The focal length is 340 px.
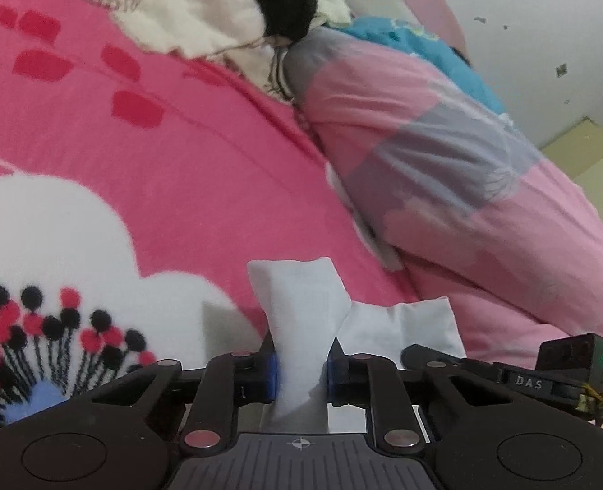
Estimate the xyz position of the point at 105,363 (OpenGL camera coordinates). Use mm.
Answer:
(-81, -48, -116)

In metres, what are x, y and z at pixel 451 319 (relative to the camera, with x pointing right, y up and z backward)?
(0.119, -0.058, -0.245)

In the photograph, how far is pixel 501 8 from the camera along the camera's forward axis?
3.346 ft

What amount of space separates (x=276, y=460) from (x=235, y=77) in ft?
1.380

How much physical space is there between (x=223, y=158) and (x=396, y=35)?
1.554 feet

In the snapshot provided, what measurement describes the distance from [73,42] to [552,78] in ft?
6.552

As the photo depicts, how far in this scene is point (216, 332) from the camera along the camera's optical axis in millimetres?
170

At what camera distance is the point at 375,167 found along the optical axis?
0.399 metres

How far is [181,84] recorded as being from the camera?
0.946ft

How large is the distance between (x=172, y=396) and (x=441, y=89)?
1.435 ft

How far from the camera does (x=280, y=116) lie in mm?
410

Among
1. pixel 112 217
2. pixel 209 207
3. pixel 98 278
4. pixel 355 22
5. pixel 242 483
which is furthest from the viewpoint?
pixel 355 22

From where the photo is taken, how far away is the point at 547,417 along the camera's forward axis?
53 mm

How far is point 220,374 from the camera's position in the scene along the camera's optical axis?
3.35 inches

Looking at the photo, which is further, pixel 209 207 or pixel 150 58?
pixel 150 58

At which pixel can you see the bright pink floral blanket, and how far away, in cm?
(166,146), 22.4 cm

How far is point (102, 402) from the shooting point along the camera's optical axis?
66mm

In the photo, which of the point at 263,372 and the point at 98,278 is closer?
the point at 263,372
